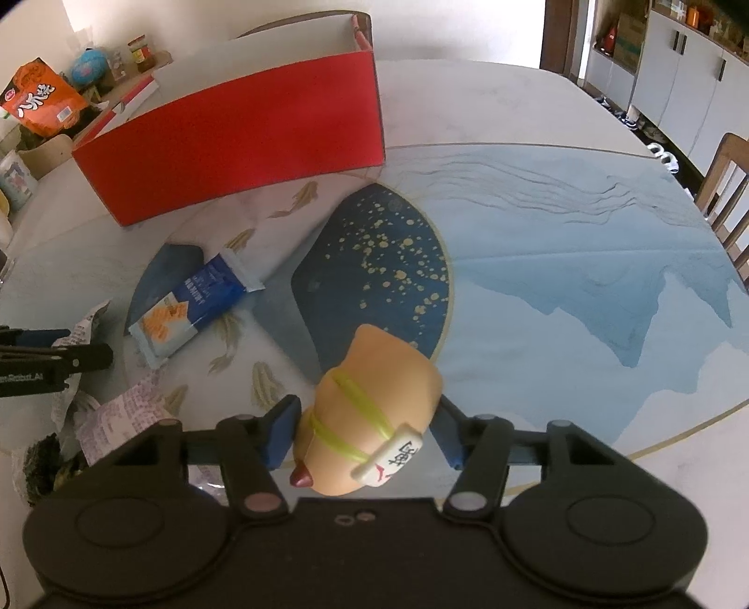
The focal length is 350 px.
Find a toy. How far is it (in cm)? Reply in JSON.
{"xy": [363, 428], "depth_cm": 10.6}
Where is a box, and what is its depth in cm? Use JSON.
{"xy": [282, 102], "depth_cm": 21.5}
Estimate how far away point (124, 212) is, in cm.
27.5
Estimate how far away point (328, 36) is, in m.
0.315
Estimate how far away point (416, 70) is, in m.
0.406
